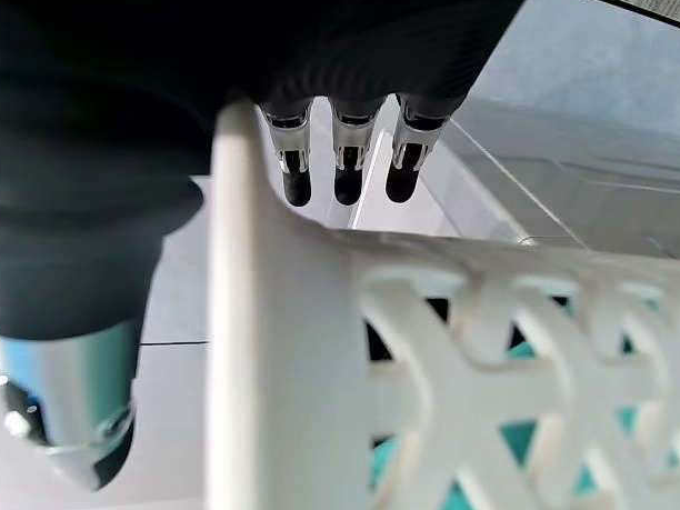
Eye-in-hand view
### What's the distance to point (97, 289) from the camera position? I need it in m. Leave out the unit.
0.092

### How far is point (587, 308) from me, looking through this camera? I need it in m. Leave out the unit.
0.088

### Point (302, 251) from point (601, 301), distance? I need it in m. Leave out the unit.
0.075

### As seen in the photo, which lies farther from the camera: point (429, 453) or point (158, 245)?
point (158, 245)

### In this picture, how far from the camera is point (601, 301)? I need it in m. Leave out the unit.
0.089

